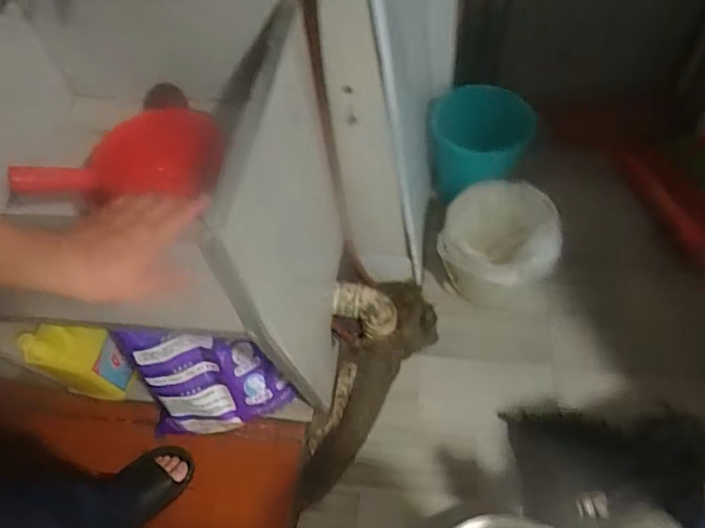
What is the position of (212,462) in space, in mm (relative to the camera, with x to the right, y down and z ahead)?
(-293, 414, 1170)

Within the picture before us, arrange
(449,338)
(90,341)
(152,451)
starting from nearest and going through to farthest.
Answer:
(90,341) → (152,451) → (449,338)

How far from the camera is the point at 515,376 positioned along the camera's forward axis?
1237mm

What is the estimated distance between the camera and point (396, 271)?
134.9 cm

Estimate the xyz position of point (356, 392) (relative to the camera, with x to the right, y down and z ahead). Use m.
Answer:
(0.009, 0.293, 1.260)

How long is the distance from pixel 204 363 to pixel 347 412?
1.186ft

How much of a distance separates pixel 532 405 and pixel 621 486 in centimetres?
22.6

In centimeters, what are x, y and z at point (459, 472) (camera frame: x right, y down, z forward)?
(22.3, 43.5, 114.4)

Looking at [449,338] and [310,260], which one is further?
[449,338]

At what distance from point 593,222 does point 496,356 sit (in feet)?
2.036

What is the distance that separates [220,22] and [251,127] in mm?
168

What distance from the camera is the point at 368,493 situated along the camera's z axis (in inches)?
44.87

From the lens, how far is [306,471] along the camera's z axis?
3.826ft

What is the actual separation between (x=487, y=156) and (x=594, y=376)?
25.34 inches

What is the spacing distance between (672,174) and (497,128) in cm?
55.3

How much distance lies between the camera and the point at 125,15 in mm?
839

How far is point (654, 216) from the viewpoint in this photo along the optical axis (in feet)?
5.174

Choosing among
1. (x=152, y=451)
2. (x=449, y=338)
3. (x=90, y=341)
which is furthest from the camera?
(x=449, y=338)

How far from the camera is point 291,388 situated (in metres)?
1.100

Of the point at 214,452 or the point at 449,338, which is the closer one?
the point at 214,452

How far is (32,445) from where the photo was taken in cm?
114.3

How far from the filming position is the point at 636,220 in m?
1.604

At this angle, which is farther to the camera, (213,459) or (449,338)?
(449,338)
